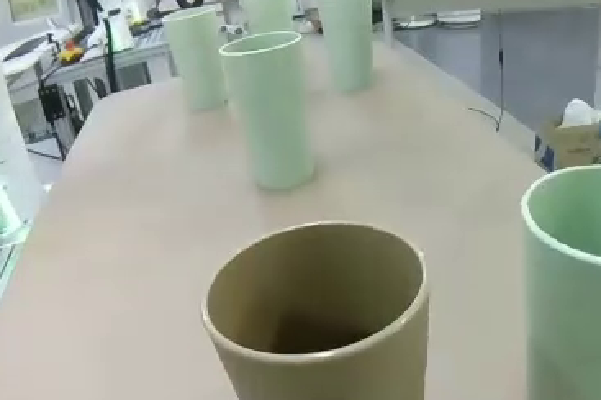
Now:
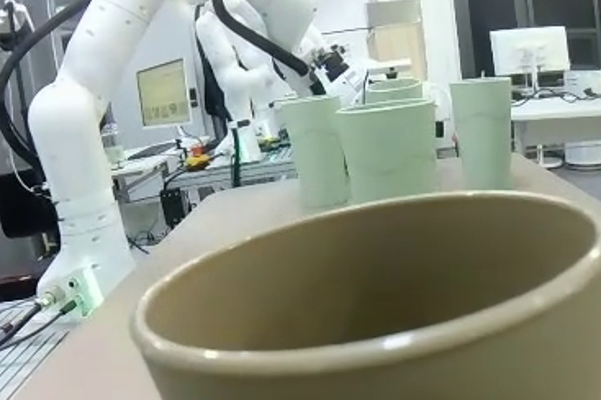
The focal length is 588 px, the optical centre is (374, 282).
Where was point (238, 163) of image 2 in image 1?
[111, 51]
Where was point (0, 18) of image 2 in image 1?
out of view
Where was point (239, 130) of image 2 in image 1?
[111, 19]
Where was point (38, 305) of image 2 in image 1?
out of view
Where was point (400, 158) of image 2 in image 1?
[277, 89]
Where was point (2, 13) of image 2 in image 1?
out of view
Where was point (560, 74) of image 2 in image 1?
out of view
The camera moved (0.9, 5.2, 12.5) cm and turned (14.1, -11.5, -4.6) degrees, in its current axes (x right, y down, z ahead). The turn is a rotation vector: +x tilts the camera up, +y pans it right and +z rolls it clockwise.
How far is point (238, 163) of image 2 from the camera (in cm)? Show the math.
In image 1: (111, 51)
Lens distortion: too large to triangulate
Depth by eye ≈ 234.3 cm
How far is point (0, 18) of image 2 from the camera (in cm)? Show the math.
In image 1: out of view, so can't triangulate
Depth by eye ≈ 203.1 cm
